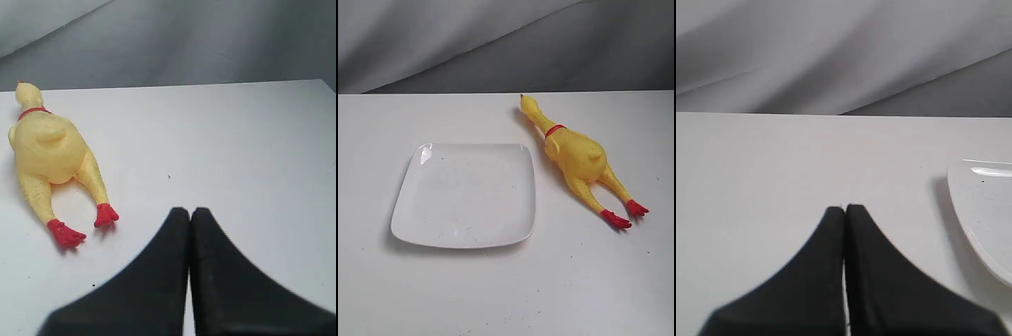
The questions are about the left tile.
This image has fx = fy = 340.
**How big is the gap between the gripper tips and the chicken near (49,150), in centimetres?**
30.5

